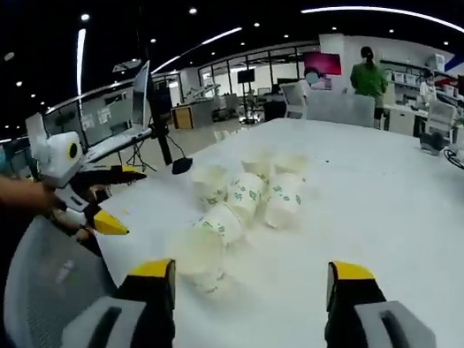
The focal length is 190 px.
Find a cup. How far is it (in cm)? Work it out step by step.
Pixel: (247, 186)
Opposite edges: (230, 190), (258, 202)
Span in the image = √((258 - 230)² + (202 - 190)²) = 30 px
Physical span ≈ 5.7 cm
Depth = focal length · physical span / span in the image = 190 · 5.7 / 30 = 36.1 cm
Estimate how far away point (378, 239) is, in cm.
25.3
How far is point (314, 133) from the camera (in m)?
0.852
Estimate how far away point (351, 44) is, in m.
3.560
